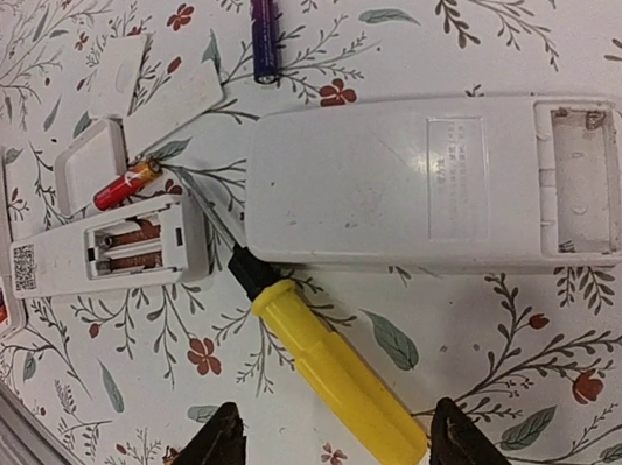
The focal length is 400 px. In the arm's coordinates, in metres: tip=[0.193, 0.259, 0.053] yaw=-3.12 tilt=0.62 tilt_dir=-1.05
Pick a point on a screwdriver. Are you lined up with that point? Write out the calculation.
Screwdriver: at (327, 363)
Spot straight below the gripper: (367, 383)
Gap right in the picture ≈ -0.013 m
Gap up in the picture ≈ 0.007 m
Picture right, in the arm's axes = (cos(yaw), sin(yaw)) = (cos(-3.12), sin(-3.12)) = (-1.000, -0.022)
Picture up, in the arm's axes = (-sin(yaw), cos(yaw)) = (0.022, -1.000)
Move = gap right × picture right + gap up × picture up = -0.013 × (-1.000, -0.022) + 0.007 × (0.022, -1.000) = (0.013, -0.007) m
Goal = tip + move = (0.193, 0.259) + (0.013, -0.007) = (0.206, 0.252) m
Length of the move = √(0.013² + (-0.007)²) = 0.015 m
Lined up (within 0.02 m)? 0.015 < 0.02, so yes
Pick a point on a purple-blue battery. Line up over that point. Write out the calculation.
Purple-blue battery: at (263, 2)
Spot straight below the gripper: (367, 383)
Gap right in the picture ≈ -0.041 m
Gap up in the picture ≈ 0.151 m
Picture right, in the arm's axes = (cos(yaw), sin(yaw)) = (cos(-3.12), sin(-3.12)) = (-1.000, -0.022)
Picture up, in the arm's axes = (-sin(yaw), cos(yaw)) = (0.022, -1.000)
Move = gap right × picture right + gap up × picture up = -0.041 × (-1.000, -0.022) + 0.151 × (0.022, -1.000) = (0.044, -0.150) m
Goal = tip + move = (0.193, 0.259) + (0.044, -0.150) = (0.237, 0.109) m
Length of the move = √(0.044² + (-0.150)²) = 0.156 m
Lined up to begin with (within 0.02 m)? 0.156 ≥ 0.02, so no
